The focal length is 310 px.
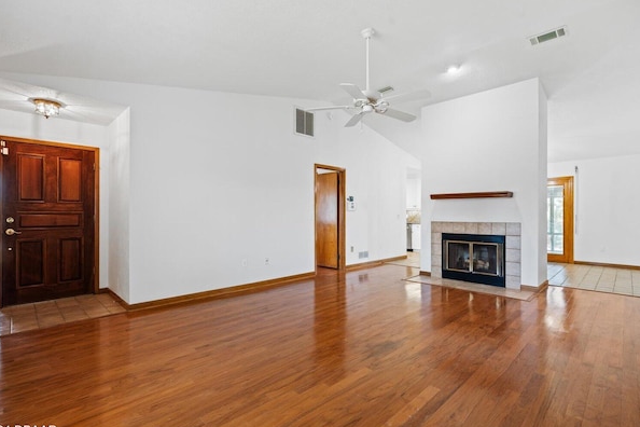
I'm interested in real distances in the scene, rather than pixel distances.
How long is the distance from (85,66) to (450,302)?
16.9 feet

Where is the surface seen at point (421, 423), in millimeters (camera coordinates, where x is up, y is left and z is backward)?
(-1199, -581, -1745)

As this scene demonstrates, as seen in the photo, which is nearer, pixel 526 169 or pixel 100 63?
pixel 100 63

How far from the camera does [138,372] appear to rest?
2317mm

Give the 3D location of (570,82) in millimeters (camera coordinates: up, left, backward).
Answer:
(1897, -3635, -4580)

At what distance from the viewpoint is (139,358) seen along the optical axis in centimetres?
255

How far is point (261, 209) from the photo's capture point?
5.15 metres

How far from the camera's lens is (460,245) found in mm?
5427

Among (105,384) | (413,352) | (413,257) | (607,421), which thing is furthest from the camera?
(413,257)

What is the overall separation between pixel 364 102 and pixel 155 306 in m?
3.60

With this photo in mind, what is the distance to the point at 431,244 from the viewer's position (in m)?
5.72

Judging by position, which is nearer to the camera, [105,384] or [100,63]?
[105,384]

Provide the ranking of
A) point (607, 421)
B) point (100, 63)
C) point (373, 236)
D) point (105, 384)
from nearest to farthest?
point (607, 421) → point (105, 384) → point (100, 63) → point (373, 236)

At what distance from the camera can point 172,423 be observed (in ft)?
5.73

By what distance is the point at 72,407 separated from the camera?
190cm

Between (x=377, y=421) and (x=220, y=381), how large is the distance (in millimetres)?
1146

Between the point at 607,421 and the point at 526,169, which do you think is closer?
the point at 607,421

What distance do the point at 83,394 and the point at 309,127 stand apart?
499cm

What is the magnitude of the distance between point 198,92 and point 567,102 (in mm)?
5844

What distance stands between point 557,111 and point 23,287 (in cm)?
874

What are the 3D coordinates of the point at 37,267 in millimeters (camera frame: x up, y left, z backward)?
(-755, 3914, -4192)

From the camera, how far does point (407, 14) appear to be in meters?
3.02

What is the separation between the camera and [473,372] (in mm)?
2308
